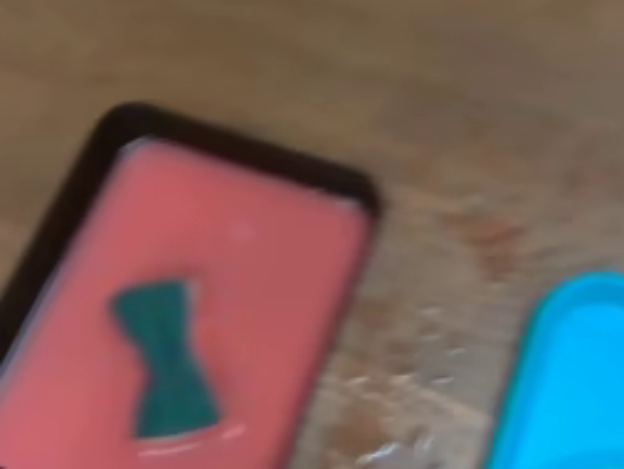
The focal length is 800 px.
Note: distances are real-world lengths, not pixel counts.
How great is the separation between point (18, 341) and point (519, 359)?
0.964 feet

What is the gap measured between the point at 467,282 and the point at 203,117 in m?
0.209

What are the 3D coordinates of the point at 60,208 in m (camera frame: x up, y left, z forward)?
(0.016, 0.154, 0.522)

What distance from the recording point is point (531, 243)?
1.630 ft

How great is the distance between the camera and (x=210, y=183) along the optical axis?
1.717 feet

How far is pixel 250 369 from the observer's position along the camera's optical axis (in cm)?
47.4

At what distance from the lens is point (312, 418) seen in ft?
1.530

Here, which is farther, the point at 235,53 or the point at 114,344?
the point at 235,53

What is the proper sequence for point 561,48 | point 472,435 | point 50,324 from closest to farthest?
1. point 472,435
2. point 50,324
3. point 561,48

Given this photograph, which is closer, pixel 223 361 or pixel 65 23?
pixel 223 361

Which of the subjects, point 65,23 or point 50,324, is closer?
point 50,324

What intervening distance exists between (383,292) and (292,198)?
0.084 m

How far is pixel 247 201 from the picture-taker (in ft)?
1.694

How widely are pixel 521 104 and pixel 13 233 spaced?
0.340 m

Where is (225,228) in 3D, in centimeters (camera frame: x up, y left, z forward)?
(0.4, 5.2, 51.1)

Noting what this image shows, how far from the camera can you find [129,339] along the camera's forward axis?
1.599ft

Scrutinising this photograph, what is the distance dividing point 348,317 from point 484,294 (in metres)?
0.084

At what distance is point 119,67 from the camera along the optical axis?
57.1 cm

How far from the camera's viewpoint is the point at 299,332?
0.480m

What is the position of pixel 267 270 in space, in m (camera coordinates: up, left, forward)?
(-0.022, 0.025, 0.497)

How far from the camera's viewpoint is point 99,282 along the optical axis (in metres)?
0.503

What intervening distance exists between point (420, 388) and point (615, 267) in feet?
0.477

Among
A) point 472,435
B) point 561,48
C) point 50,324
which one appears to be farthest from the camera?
point 561,48
